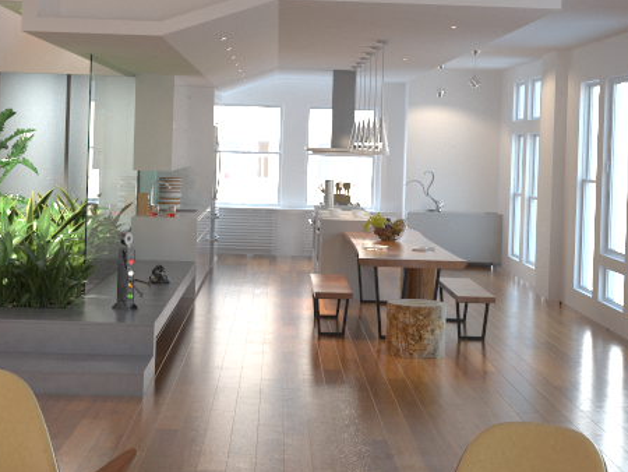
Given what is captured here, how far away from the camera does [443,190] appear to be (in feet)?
56.8

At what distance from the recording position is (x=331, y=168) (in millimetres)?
17877

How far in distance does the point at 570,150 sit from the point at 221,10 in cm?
633

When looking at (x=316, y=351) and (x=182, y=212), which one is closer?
(x=316, y=351)

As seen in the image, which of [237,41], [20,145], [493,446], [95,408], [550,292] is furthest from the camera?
[550,292]

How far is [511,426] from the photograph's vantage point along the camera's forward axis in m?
4.06

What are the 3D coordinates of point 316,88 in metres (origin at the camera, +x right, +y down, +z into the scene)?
(0.03, -2.12, 17.69)

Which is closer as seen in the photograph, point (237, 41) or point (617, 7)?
point (617, 7)

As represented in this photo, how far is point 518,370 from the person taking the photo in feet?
30.1

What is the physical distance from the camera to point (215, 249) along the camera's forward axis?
16775mm

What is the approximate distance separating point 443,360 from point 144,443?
3396 millimetres

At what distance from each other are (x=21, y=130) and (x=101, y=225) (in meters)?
2.23

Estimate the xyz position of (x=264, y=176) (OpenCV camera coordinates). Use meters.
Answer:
(-0.72, -0.86, 17.86)

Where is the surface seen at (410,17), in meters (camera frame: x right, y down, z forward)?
(0.68, -1.54, 8.62)

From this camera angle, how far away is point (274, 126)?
702 inches

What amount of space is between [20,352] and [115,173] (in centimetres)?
324

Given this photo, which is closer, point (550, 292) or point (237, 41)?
point (237, 41)

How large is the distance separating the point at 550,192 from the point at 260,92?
18.3 ft

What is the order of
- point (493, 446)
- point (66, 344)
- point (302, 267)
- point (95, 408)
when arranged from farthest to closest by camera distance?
point (302, 267), point (66, 344), point (95, 408), point (493, 446)

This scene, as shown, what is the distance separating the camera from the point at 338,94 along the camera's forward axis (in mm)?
15054

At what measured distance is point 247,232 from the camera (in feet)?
58.4

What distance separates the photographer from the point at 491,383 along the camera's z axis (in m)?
8.64

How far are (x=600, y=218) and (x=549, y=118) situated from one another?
2.10 meters
